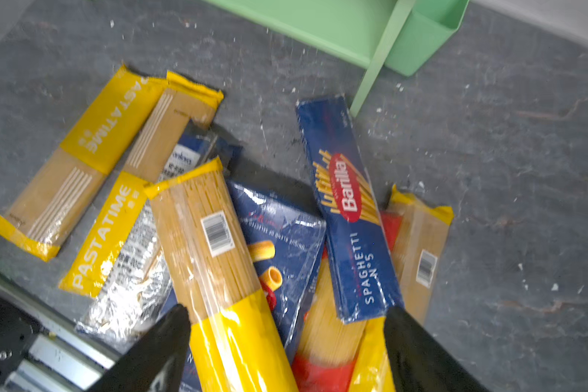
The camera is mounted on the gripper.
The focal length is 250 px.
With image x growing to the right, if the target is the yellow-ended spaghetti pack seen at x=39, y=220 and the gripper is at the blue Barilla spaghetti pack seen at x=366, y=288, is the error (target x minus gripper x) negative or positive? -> Negative.
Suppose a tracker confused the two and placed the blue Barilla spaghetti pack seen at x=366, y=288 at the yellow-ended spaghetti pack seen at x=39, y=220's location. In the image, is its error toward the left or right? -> Left.
